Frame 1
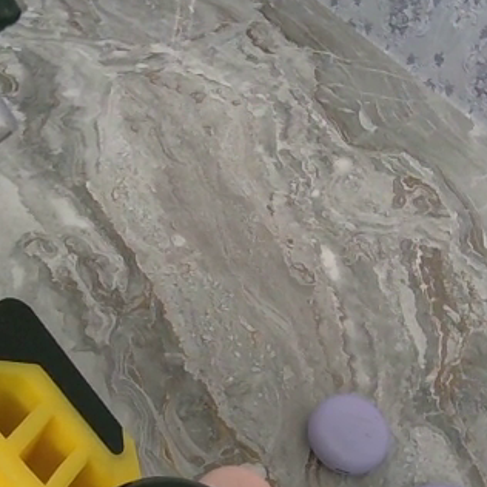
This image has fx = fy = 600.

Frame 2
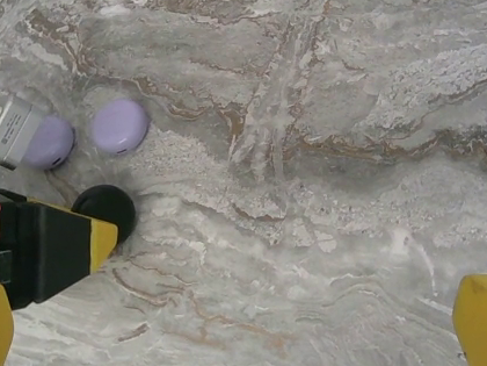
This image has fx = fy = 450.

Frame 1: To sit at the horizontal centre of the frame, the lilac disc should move left.
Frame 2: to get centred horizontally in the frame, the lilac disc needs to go right.
